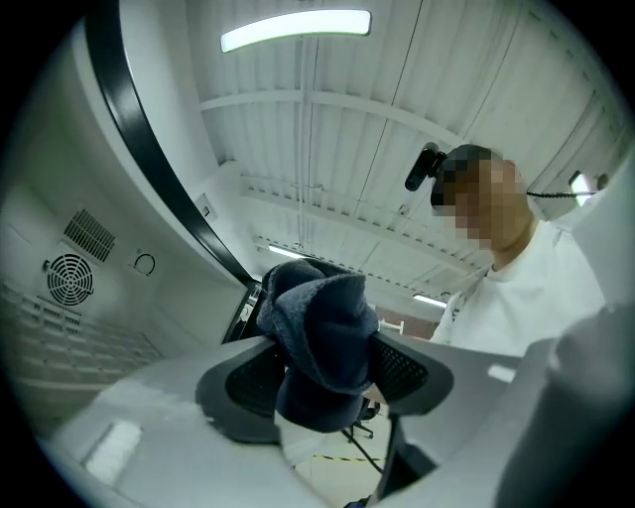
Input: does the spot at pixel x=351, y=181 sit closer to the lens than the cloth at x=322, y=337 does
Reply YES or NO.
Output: NO
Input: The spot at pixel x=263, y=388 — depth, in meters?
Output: about 0.074 m
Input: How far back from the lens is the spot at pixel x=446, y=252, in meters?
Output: about 2.032 m
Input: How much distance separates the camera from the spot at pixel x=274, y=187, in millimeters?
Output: about 2199 mm
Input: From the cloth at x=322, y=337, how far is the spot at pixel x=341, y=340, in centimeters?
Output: about 1.4 cm
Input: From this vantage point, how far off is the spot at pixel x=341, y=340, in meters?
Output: about 0.095 m
